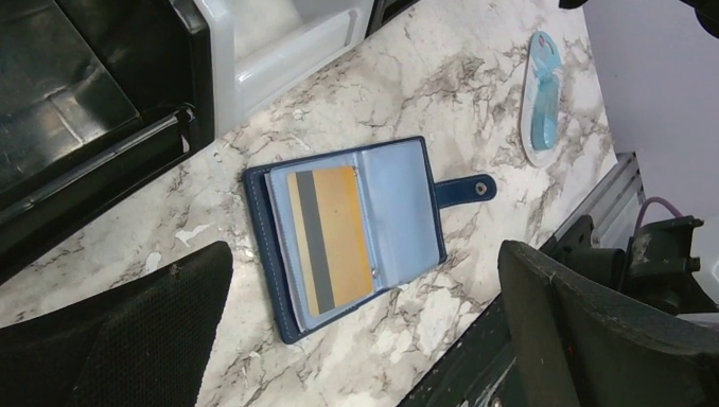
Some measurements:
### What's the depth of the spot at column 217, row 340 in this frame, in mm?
246

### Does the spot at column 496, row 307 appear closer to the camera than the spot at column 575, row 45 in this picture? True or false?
True

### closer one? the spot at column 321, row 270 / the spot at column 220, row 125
spot at column 220, row 125

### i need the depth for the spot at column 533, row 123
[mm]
487

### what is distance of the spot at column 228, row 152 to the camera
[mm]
256

